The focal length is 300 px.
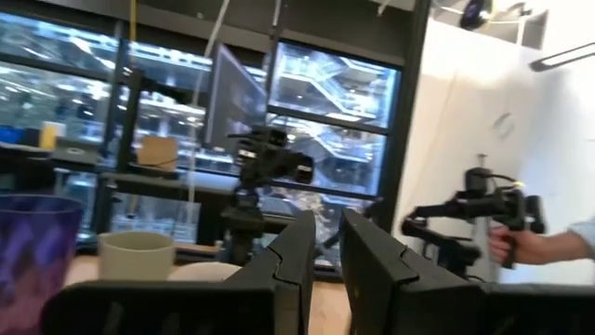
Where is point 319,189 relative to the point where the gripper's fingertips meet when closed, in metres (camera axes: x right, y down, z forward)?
(0.215, 0.198, 3.442)

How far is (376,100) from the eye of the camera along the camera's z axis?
3.590 m

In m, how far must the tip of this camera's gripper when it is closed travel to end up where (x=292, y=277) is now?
0.051

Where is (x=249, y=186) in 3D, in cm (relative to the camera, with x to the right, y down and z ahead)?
(-12.0, 3.7, 71.5)

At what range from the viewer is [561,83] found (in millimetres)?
2430

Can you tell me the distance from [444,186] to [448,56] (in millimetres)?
1382

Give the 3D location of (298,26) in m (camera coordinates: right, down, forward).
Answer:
(-0.014, -1.508, 3.136)

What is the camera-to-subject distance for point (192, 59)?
10.042ft

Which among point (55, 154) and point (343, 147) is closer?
point (55, 154)

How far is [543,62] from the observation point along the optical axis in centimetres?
246.1

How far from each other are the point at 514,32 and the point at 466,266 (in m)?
3.092

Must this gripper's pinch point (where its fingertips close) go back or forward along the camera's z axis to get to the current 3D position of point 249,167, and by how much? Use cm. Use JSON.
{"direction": "forward", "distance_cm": 50.7}

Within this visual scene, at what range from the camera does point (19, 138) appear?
1998 millimetres

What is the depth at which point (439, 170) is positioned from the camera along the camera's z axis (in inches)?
127.78

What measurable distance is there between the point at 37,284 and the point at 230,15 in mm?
3239

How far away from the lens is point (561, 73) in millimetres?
2430

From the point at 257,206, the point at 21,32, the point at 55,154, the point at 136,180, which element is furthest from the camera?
the point at 21,32

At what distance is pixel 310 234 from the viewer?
82 mm

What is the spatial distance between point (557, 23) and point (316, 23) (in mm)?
2111

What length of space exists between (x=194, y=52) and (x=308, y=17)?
1.229 meters

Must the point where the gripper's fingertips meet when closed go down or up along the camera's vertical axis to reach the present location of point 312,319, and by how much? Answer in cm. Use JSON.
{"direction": "down", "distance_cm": 26.6}

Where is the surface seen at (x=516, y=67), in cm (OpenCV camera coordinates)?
(214.8, -102.7, 295.8)

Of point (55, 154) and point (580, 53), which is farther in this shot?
point (580, 53)

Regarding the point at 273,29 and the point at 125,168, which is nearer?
the point at 125,168

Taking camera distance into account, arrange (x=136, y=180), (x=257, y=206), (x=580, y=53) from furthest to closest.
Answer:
(x=580, y=53) → (x=136, y=180) → (x=257, y=206)

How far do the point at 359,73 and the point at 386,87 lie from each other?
380 mm

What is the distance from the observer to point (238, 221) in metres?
0.721
